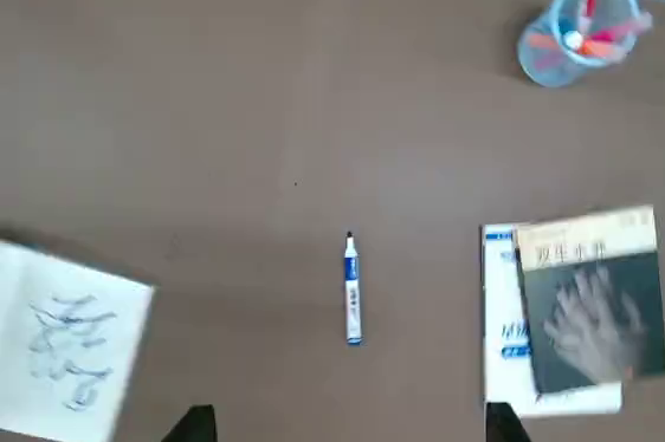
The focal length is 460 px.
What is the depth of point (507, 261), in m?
0.553
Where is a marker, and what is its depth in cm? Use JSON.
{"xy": [350, 254], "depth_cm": 54.4}
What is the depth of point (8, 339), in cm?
53.4
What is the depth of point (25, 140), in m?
0.529
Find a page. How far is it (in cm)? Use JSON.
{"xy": [75, 319], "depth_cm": 53.8}
